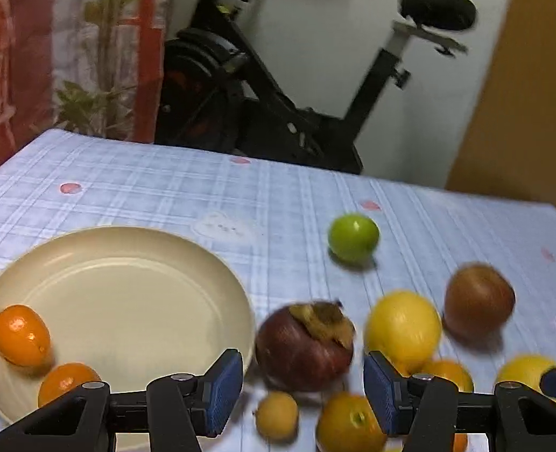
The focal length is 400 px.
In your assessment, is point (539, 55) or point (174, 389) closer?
point (174, 389)

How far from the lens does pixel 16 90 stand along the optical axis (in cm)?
71.3

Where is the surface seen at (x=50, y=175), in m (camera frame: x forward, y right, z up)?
(0.413, -0.264, 0.063)

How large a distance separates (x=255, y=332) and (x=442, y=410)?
0.183 meters

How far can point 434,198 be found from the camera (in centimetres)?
52.5

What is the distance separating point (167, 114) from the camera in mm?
1284

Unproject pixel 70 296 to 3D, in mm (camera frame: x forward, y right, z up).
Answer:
(264, -153, -49)

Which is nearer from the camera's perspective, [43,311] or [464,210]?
[43,311]

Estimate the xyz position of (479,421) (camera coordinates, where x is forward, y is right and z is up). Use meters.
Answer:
(0.083, 0.050, -0.048)

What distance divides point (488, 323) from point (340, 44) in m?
1.197

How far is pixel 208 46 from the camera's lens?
1126mm

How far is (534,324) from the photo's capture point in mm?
326

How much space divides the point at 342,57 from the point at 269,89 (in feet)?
1.107

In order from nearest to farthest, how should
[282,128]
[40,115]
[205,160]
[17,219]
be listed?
[17,219]
[205,160]
[40,115]
[282,128]

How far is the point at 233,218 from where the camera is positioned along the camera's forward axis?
393mm

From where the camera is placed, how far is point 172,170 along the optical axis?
46.4 centimetres

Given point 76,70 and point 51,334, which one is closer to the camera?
point 51,334

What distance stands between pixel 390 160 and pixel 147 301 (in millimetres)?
1226

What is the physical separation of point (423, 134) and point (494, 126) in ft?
2.173

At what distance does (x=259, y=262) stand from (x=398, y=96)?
3.659 feet

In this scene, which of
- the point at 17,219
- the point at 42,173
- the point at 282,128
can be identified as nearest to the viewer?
the point at 17,219

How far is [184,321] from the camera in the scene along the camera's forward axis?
0.885ft

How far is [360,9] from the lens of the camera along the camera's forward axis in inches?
46.52
